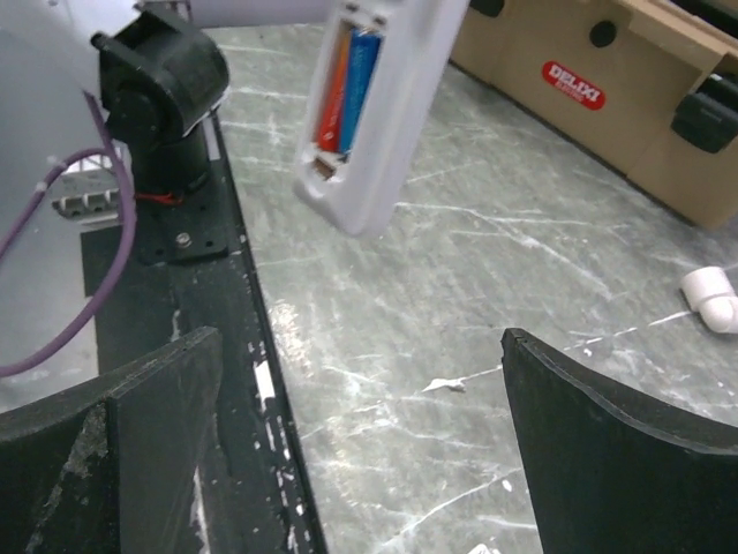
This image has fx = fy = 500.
Does the camera see the spot at (592,174) at a greater distance than the spot at (170,127)? Write 1 for yes and 0 for no. -> 1
Distance, the spot at (693,122) to the spot at (512,84)? Say it as you would aloud. -> nine inches
How much is the distance from the spot at (592,174) to the spot at (269,517)? Say it as you would aloud. -> nineteen inches
Does the camera see the spot at (693,122) at a greater distance than the spot at (269,517)? Write 1 for yes and 0 for no. -> 1
What is the distance between the camera and the spot at (123,73)? Say it as you would aloud. -> thirteen inches
Does the spot at (241,38) fall at a range of less than 12 inches from the camera? Write 1 for yes and 0 for no. -> 0
how far away is the spot at (512,84) from the camera in this shot
Say it as you would aloud. -> twenty-three inches
